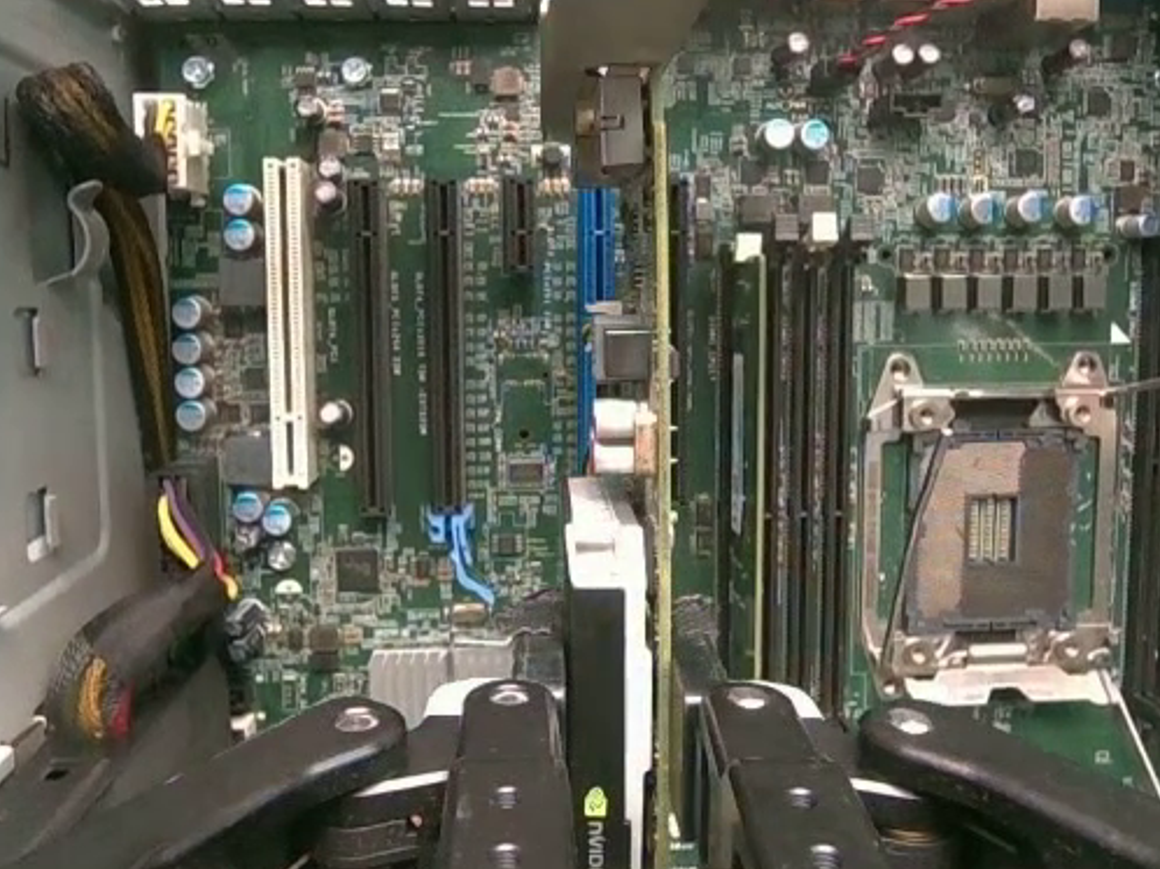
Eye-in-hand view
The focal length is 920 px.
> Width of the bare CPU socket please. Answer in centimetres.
7.6
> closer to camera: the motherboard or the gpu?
gpu
